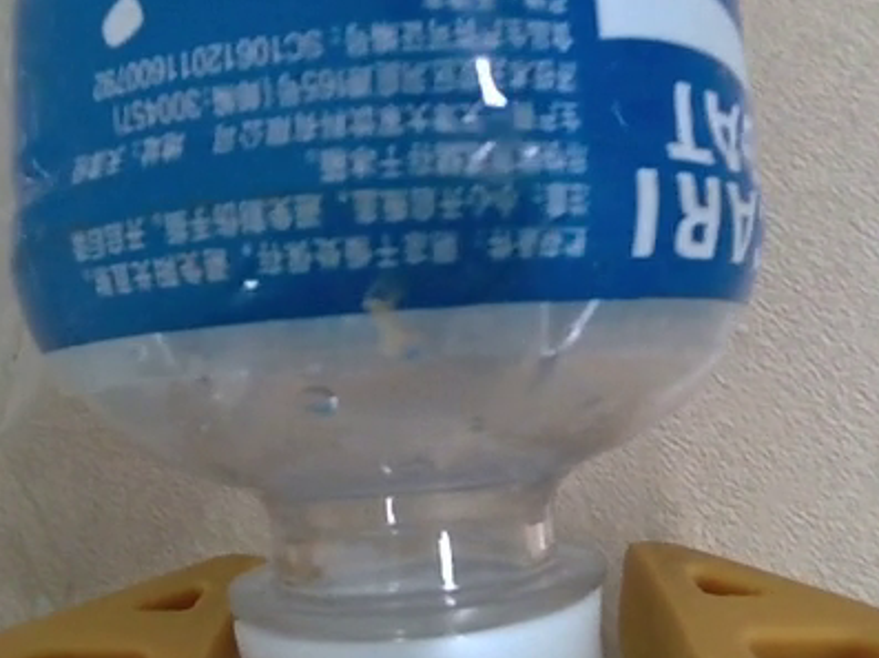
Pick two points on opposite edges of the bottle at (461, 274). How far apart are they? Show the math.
Physical span: about 5.8 cm
Opposite edges: (16, 274), (751, 274)
Apparent span = 751 - 16 = 735 px
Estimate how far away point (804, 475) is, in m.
0.10
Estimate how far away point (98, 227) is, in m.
0.06
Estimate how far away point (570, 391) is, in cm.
6.1
